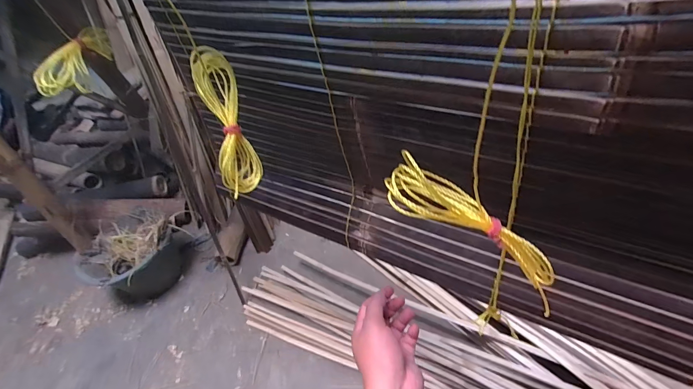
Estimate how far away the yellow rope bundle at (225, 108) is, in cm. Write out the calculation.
Endpoints: (205, 45), (248, 193)
Real size ≈ 10.3 cm
Apparent size = √((248 − 205)² + (193 − 45)²) = 154 px
Focal length ≈ 350 px
Depth = focal length × real size ÷ apparent size = 350 × 10.3 ÷ 154 = 23.4 cm
